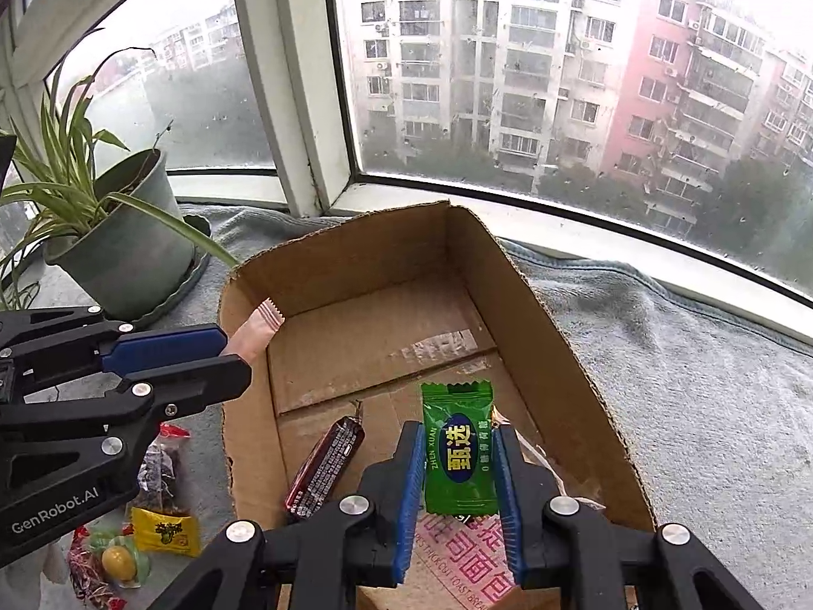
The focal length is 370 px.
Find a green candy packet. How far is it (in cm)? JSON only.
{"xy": [458, 412], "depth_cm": 12.5}
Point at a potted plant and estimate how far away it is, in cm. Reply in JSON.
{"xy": [152, 242], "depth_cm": 23.3}
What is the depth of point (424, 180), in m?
0.32
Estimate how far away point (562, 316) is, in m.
0.27
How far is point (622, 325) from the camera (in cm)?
26.5
